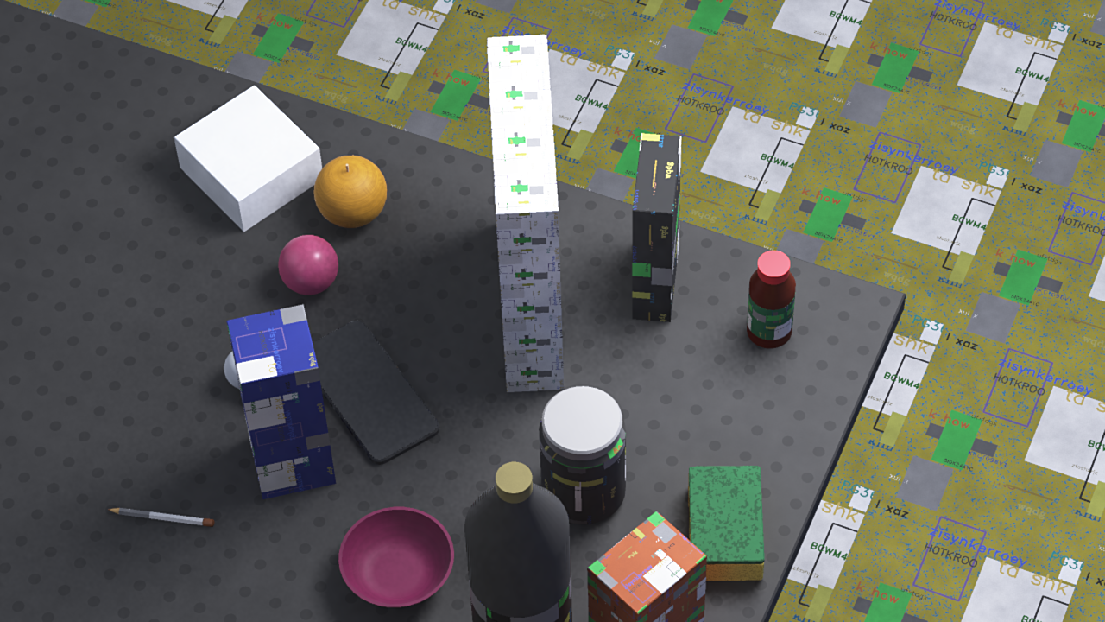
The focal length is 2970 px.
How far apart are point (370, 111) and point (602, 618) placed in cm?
146.2

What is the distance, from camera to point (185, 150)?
2.962 metres

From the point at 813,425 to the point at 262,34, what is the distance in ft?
4.818

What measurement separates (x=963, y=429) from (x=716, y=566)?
40.50 inches

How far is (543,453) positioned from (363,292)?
319mm

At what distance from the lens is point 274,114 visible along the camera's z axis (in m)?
2.979

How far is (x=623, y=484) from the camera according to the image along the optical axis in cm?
274.6

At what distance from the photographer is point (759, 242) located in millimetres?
3829

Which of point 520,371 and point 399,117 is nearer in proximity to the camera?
point 520,371

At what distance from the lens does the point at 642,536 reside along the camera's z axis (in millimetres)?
2606

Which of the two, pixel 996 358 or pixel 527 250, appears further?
pixel 996 358

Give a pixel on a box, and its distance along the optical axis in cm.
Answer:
[526, 212], 261.0 cm

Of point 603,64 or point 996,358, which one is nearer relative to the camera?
point 996,358

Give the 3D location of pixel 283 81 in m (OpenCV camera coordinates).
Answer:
(-0.361, -0.308, 3.998)

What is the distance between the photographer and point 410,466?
2801mm

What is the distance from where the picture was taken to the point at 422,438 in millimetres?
2809

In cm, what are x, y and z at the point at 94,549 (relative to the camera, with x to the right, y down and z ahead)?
(-42.4, 22.1, 275.6)

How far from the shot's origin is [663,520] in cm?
261.5
